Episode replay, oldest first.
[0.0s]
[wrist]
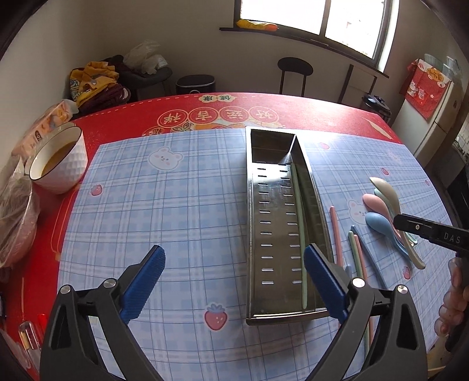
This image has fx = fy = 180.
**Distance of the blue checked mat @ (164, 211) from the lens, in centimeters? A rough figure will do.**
24 cm

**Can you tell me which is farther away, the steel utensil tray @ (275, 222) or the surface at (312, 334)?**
the steel utensil tray @ (275, 222)

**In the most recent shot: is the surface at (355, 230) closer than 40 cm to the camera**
yes

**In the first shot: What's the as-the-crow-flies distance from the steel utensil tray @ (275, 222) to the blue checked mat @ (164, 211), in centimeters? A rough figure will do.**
15 cm

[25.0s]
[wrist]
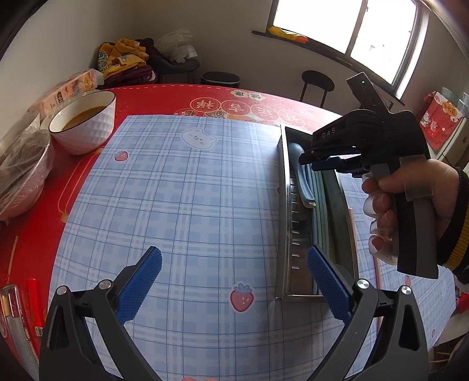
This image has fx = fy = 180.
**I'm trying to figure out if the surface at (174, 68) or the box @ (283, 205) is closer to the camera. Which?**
the box @ (283, 205)

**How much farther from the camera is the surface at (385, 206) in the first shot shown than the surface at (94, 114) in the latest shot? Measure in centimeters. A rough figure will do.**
4 cm

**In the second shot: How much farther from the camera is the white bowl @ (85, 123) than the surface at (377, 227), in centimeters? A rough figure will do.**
6 cm

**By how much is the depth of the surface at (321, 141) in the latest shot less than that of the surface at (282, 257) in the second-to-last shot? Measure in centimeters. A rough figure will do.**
3 cm

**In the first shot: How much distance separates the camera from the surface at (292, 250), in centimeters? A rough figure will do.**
21 cm

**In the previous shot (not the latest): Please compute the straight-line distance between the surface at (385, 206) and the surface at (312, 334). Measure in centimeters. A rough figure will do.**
25 cm

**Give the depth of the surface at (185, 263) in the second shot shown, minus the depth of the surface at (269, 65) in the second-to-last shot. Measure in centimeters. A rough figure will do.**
-79 cm

